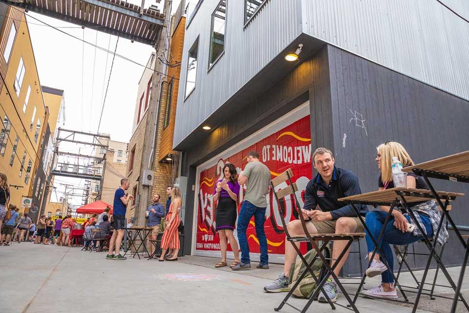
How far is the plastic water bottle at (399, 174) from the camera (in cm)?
232.8
